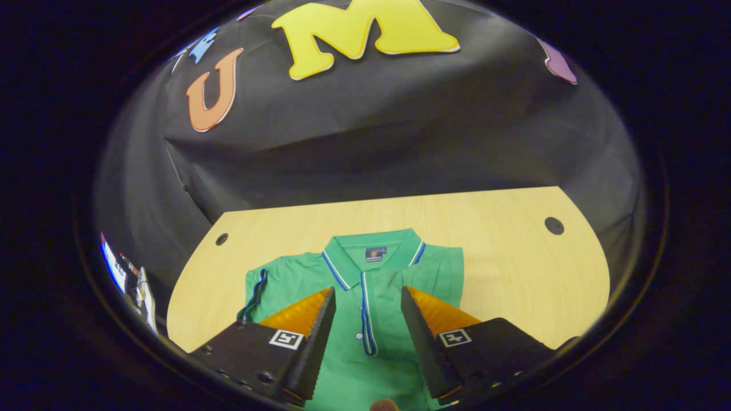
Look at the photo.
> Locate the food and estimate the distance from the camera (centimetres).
No food visible
> Does this frame include the shirt? Yes or no?
Yes
> Can you see the collar? Yes or no?
Yes
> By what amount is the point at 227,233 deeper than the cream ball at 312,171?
Not in view
> Where in the image do you see the black wall, and how far from the camera (in centimetres)?
399,132, 33.2 cm
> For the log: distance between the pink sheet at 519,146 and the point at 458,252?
Not in the image
> Depth of the point at 314,96 from the viewer?
29.8 cm
